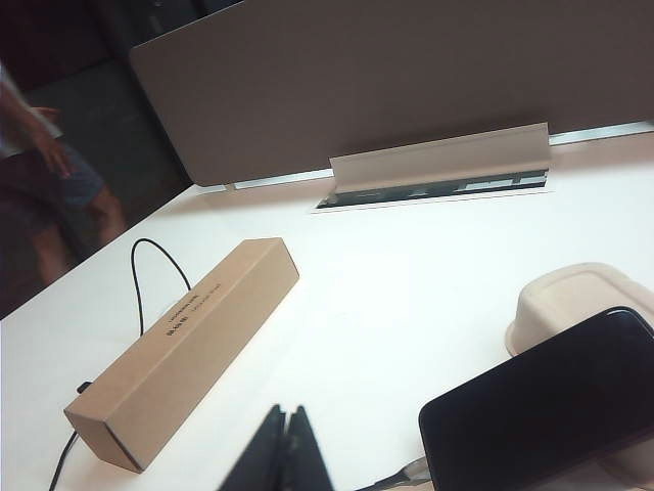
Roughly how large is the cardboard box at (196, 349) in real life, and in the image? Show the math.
Actual span ≈ 29.5 cm
Endpoints: (93, 450), (291, 258)
Span in the image = √((291 - 93)² + (450 - 258)²) = 276 px
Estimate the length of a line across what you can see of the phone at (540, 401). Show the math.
Actual span ≈ 7.7 cm
Endpoints: (520, 354), (569, 468)
Span in the image = √((569 - 520)² + (468 - 354)²) = 124 px
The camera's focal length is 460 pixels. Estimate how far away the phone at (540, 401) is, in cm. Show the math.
Depth = focal length · actual span / span in the image = 460 · 7.7 / 124 = 28.6 cm
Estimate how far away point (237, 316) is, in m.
0.52
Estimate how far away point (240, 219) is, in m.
0.90
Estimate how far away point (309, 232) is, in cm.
74.0
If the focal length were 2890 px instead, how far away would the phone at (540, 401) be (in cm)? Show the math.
Depth = focal length · actual span / span in the image = 2890 · 7.7 / 124 = 179.5 cm
